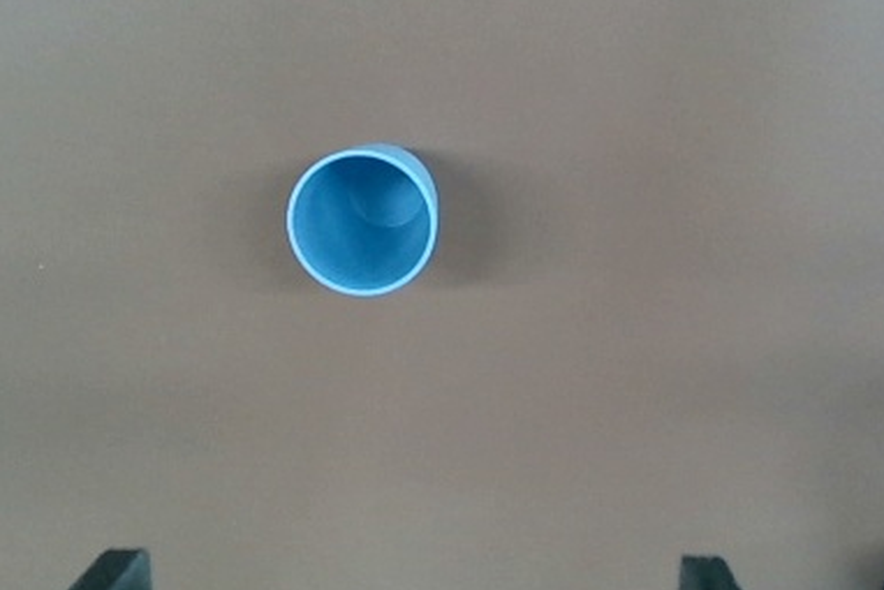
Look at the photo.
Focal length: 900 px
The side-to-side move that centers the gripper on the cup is 2.4 inches left.
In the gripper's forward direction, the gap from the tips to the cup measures 16.6 inches.
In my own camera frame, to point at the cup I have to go up.
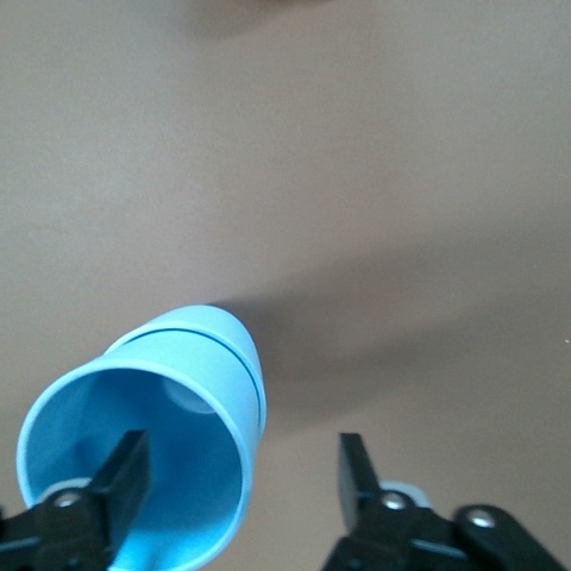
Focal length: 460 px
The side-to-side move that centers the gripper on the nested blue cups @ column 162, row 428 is 2.0 inches left.
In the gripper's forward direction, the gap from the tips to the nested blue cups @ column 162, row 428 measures 3.1 inches.
